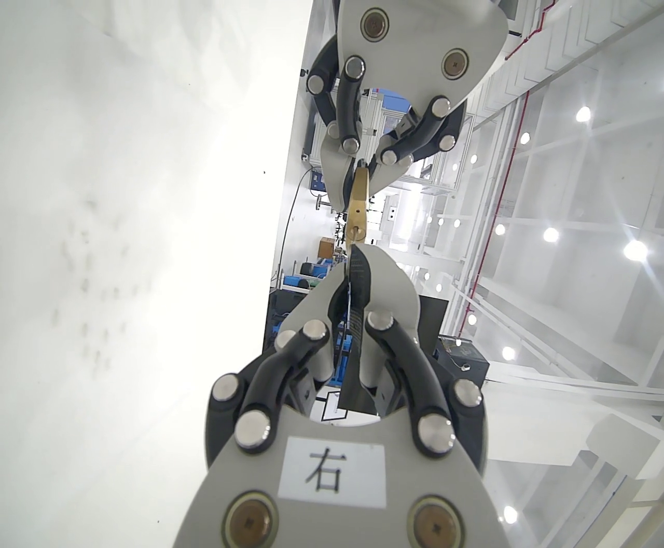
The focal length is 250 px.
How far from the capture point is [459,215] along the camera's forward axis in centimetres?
726.5

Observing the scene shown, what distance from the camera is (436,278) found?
762.5 centimetres

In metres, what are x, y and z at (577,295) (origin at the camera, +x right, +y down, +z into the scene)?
(4.604, 0.591, 4.397)

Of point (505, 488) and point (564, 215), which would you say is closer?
point (564, 215)

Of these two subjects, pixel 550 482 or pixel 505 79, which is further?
pixel 505 79

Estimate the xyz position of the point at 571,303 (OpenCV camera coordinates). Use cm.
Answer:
(455.3, 74.7, 446.6)

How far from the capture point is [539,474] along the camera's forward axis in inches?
205.46

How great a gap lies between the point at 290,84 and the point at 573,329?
611.3 cm

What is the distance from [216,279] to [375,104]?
336.0cm

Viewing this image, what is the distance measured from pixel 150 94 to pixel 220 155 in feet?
0.30

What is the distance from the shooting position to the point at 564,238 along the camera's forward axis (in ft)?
16.05

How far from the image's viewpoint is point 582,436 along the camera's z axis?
276.9cm

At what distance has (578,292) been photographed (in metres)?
4.41

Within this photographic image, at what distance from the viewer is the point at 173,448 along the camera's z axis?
0.26 m

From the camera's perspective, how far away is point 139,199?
0.16m

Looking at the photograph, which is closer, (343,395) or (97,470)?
(97,470)

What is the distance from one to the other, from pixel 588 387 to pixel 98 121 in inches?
173.20

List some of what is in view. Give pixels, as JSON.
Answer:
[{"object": "keyhole", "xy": [354, 229]}]
